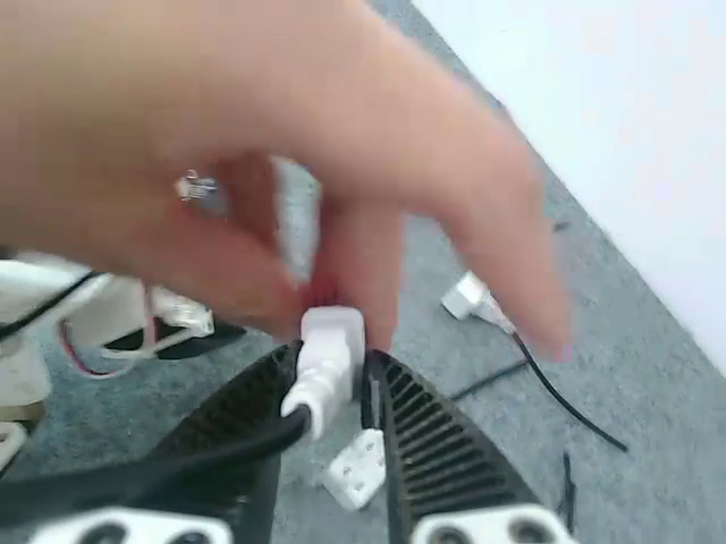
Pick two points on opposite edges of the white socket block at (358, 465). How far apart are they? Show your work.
True span: about 3.3 cm
Edges: (342, 449), (381, 488)
Span in pixels = sqrt((381 - 342)^2 + (488 - 449)^2) = 55 px
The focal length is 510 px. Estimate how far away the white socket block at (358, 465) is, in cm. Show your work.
Distance = focal length * true span / span in pixels = 510 * 3.3 / 55 = 30.6 cm
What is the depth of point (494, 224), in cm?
10.2
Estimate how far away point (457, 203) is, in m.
0.100
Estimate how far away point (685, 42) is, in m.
0.412
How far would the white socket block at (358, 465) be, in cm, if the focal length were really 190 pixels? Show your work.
Distance = focal length * true span / span in pixels = 190 * 3.3 / 55 = 11.4 cm
